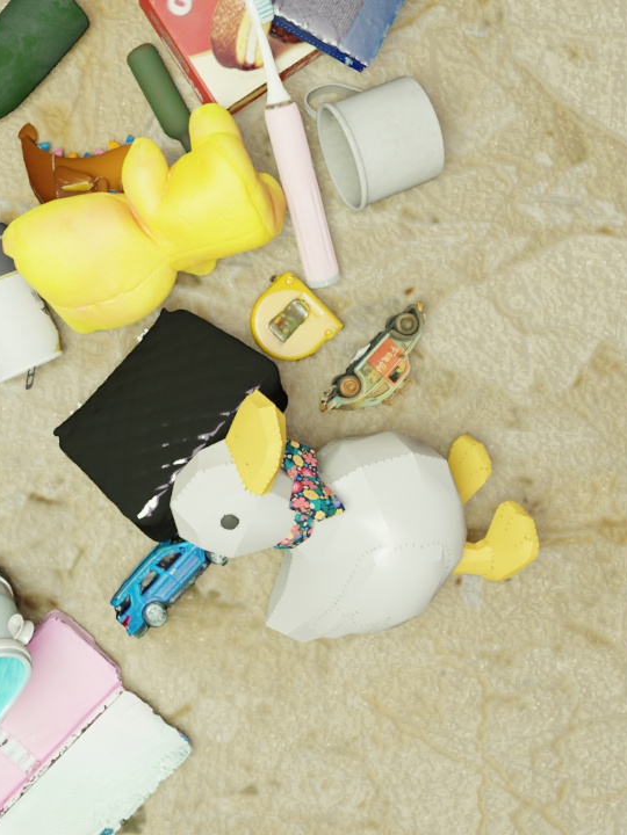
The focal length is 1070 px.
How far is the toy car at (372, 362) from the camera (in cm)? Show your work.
Edges: (421, 302), (325, 410)
Real size ≈ 11.2 cm
Size in pixels = √((421 − 325)² + (410 − 302)²) = 144 px
Distance from the camera = focal length × real size / size in pixels = 1070 × 11.2 / 144 = 83.2 cm
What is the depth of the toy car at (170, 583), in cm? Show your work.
Edges: (204, 549), (125, 630)
Real size ≈ 8.8 cm
Size in pixels = √((204 − 125)² + (630 − 549)²) = 113 px
Distance from the camera = focal length × real size / size in pixels = 1070 × 8.8 / 113 = 83.3 cm
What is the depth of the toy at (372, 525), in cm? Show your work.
Edges: (176, 481), (537, 558)
Real size ≈ 26.7 cm
Size in pixels = √((537 − 176)² + (558 − 481)²) = 369 px
Distance from the camera = focal length × real size / size in pixels = 1070 × 26.7 / 369 = 77.4 cm
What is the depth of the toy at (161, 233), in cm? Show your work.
Edges: (27, 283), (247, 151)
Real size ≈ 18.5 cm
Size in pixels = √((247 − 27)² + (283 − 151)²) = 257 px
Distance from the camera = focal length × real size / size in pixels = 1070 × 18.5 / 257 = 77.0 cm
